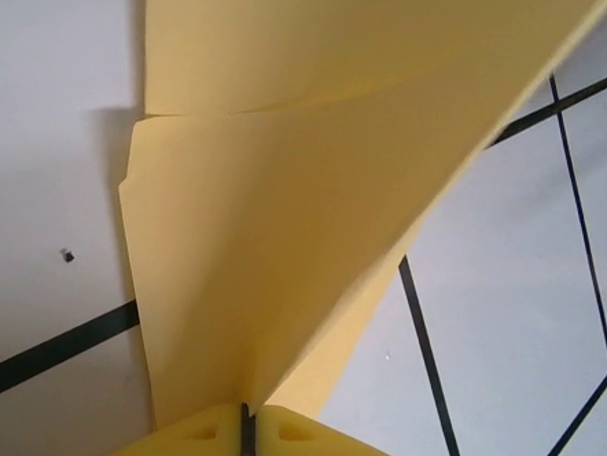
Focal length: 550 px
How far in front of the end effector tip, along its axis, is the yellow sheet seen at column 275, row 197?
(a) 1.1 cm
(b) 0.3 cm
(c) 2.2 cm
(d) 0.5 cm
(c) 2.2 cm
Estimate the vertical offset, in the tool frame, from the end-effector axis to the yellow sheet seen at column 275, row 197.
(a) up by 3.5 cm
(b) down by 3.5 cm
(a) up by 3.5 cm
